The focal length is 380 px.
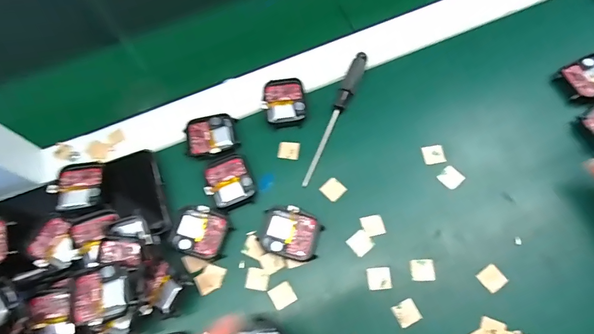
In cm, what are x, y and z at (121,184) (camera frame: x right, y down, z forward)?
(-14.3, 1.4, 30.7)

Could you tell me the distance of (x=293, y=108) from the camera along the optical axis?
332 millimetres

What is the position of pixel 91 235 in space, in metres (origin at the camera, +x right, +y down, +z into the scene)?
(-0.153, 0.051, 0.280)

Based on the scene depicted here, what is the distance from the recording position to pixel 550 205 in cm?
29.5

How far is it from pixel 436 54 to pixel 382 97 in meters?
0.077

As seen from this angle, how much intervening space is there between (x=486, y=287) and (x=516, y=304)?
22mm

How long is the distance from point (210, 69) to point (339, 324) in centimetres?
74.3

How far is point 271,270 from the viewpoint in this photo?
28.9 cm

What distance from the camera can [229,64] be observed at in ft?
2.953

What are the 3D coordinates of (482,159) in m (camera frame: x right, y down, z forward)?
(0.152, -0.006, 0.309)

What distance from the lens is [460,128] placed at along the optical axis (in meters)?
0.321

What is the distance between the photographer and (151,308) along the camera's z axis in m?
0.269

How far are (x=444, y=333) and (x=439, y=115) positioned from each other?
0.173m

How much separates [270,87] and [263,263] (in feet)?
0.502

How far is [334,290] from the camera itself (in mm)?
281

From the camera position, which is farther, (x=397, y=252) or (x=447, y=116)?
(x=447, y=116)

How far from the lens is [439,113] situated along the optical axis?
0.326m

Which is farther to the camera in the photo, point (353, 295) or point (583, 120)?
point (583, 120)

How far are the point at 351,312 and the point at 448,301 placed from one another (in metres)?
0.070

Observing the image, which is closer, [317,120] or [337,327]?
[337,327]

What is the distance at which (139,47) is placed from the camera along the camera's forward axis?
0.825m
